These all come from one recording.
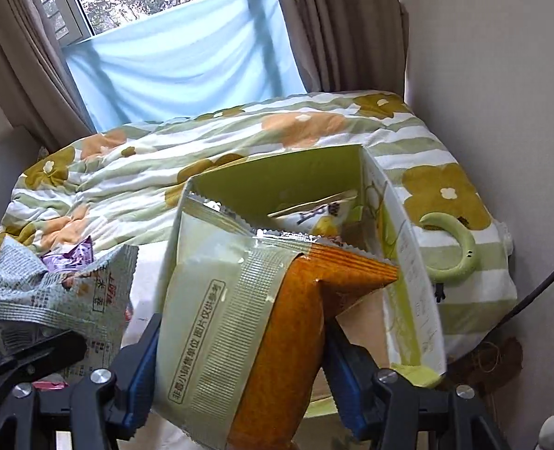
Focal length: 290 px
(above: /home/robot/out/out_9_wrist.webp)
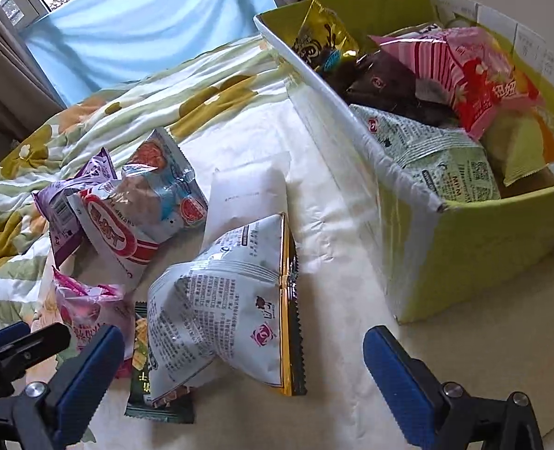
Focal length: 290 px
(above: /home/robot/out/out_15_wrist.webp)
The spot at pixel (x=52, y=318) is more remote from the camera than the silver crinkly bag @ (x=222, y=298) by 10.2 centimeters.
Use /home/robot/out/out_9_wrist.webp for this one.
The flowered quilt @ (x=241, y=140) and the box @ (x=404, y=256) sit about 86.5 centimeters from each other.
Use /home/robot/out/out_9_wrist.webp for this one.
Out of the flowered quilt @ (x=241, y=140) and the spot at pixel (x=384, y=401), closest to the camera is the spot at pixel (x=384, y=401).
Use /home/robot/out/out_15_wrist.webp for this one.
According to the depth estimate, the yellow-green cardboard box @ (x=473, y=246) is 9.7 centimeters from the camera.
